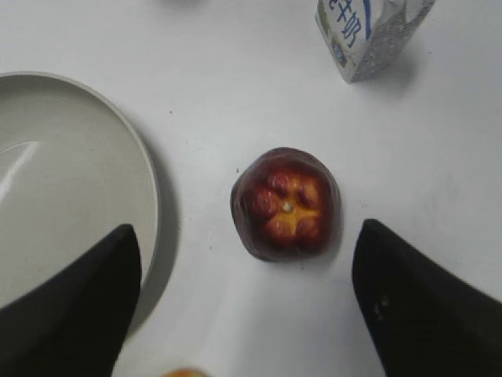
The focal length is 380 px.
- the apple seen at 288,204 side-to-side offset: right: 0.02 m
- the apple seen at 288,204 distance along gripper axis: 0.07 m
